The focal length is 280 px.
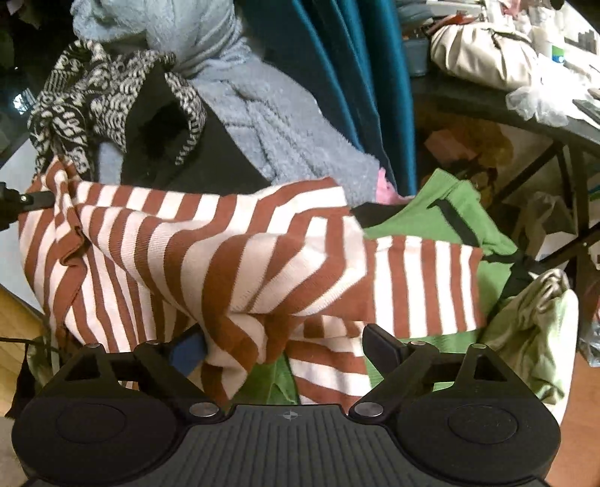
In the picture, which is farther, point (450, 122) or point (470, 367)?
point (450, 122)

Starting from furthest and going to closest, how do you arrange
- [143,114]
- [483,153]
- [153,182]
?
[483,153]
[153,182]
[143,114]

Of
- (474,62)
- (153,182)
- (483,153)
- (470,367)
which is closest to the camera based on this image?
(470,367)

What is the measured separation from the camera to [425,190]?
11.16 inches

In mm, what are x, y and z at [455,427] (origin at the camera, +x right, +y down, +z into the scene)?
(36, 36, 45)

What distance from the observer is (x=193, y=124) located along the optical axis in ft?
0.751

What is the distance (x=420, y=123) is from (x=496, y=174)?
0.280 metres

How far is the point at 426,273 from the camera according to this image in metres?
0.227

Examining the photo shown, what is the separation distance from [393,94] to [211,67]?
0.265 m

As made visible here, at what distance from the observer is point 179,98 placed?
212mm

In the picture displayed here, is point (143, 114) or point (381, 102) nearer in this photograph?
point (143, 114)

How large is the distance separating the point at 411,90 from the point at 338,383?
0.438 metres

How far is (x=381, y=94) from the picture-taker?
1.152ft

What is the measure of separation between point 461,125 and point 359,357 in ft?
2.678

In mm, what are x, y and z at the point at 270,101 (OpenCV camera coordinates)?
(-20, -188, 295)

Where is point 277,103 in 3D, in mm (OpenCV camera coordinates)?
(-11, -185, 296)

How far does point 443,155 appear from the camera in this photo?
0.651 meters

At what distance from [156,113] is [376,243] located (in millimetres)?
230

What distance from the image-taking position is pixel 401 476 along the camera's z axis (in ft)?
0.119

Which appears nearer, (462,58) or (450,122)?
(462,58)

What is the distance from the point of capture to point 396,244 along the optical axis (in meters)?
0.237

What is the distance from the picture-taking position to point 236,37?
29.9 centimetres

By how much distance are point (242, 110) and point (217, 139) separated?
2.48 inches
